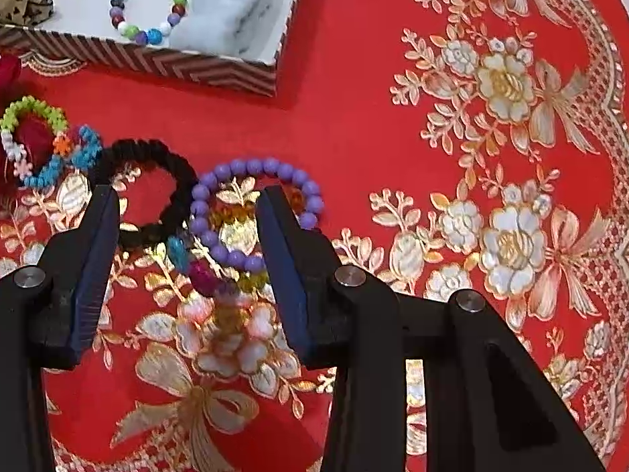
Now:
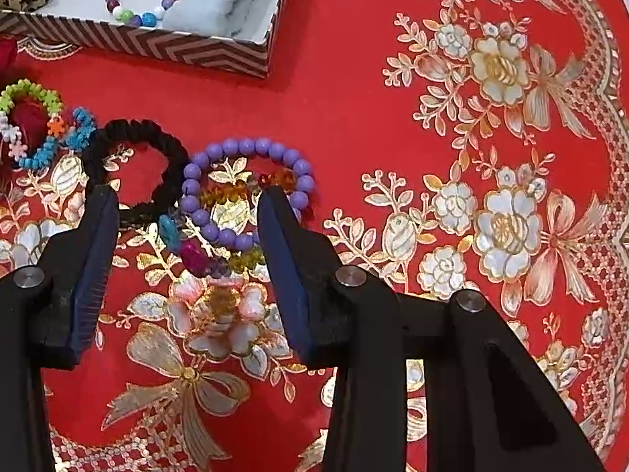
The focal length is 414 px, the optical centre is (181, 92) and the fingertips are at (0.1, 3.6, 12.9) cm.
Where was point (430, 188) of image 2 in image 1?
[437, 207]
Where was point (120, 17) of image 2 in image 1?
[126, 33]
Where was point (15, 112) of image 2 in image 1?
[19, 130]
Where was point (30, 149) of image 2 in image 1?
[35, 167]
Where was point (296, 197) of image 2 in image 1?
[304, 218]
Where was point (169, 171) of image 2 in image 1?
[177, 192]
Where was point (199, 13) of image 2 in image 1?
[207, 31]
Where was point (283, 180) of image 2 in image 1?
[292, 200]
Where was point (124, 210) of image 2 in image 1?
[132, 230]
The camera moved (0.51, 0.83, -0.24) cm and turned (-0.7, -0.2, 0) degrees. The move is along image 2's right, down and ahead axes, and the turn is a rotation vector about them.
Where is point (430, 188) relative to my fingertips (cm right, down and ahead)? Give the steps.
Same point in image 1: (437, 207)
Lens distortion: too large to triangulate
Depth by eye ≈ 19.2 cm
Right of the camera ≈ 13.6 cm
Down from the camera ≈ 5.2 cm
From the fingertips = (right, down, depth) − fingertips = (13.6, 5.2, 19.2) − (0.1, 3.6, 12.9) = (13.5, 1.6, 6.3) cm
Would the fingertips close on that exact spot? no
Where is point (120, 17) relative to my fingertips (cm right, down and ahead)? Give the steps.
Same point in image 1: (126, 33)
Lens distortion: small
With the camera's turn undone = (126, 33) rotated by (0.7, 0.2, 0) degrees = (127, 28)
Shift in y = 28 − 17 = 11 px
Pixels from centre = 28 − 92 = -64 px
Depth = (focal length × move down − pixels from centre × move ahead) / shift = (414 × 0.83 − (-64) × (-0.24)) / 11 = (343.62 − 15.36) / 11 = 328.26 / 11 = 29.8 cm
Right of the camera = (x − centre x) × depth / focal length = (120 − 181) × 29.8 / 414 = -4.4 cm
Down from the camera = (y − centre y) × depth / focal length = (17 − 92) × 29.8 / 414 = -5.4 cm
From the fingertips = (right, down, depth) − fingertips = (-4.4, -5.4, 29.8) − (0.1, 3.6, 12.9) = (-4.5, -9.0, 16.9) cm
Would the fingertips close on that exact spot? no
